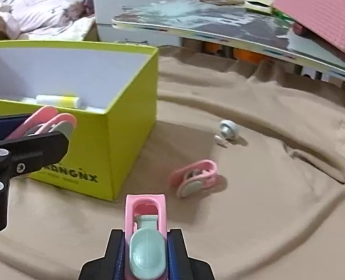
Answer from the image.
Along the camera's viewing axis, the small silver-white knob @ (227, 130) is 32.5 cm out.
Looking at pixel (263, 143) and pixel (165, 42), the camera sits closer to pixel (263, 143).
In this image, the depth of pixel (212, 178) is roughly 27.0 cm.
